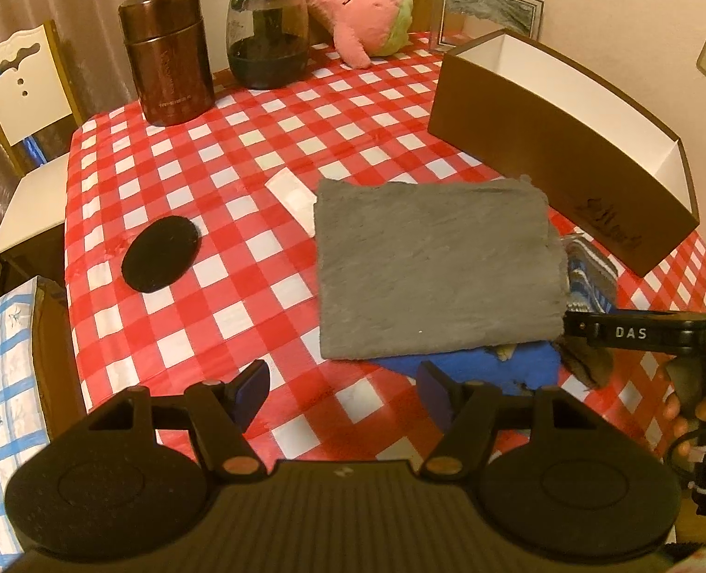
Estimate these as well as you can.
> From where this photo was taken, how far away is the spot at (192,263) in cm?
around 29.3 cm
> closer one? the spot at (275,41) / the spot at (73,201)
the spot at (73,201)
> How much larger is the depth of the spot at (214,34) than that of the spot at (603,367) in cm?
around 27.7 cm
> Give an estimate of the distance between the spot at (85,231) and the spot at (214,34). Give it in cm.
around 50.3 cm
